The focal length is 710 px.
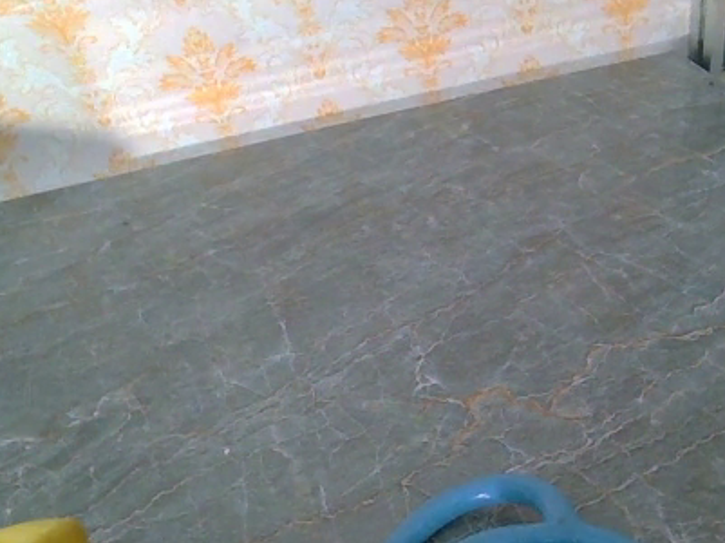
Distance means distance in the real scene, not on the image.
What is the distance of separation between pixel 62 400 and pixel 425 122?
10.08 inches

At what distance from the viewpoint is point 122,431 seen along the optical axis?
0.268 meters

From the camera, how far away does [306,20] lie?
18.16 inches

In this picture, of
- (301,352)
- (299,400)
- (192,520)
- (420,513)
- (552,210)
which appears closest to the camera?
(420,513)

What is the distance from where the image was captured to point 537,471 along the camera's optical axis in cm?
21.2

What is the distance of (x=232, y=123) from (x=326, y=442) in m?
0.303

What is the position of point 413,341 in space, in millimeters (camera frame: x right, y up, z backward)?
(20, -27, -274)

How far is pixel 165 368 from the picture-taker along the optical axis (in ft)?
0.961

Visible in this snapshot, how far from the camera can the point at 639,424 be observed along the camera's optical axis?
0.217 meters

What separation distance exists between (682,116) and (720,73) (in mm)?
136

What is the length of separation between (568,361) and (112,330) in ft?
0.646

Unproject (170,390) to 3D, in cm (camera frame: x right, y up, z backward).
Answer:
(-7.3, -4.6, -28.1)

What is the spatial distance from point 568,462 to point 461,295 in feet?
0.312

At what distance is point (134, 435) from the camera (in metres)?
0.265

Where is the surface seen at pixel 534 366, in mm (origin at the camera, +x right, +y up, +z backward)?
(62, -34, -249)

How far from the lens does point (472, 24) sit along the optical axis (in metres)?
0.473

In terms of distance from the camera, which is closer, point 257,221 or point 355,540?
point 355,540

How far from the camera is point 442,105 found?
0.451 metres

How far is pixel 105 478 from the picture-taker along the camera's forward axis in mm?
250

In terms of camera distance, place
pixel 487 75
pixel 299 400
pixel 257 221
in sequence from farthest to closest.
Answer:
pixel 487 75 > pixel 257 221 > pixel 299 400

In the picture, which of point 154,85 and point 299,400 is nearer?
point 299,400

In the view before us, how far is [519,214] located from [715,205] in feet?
0.292
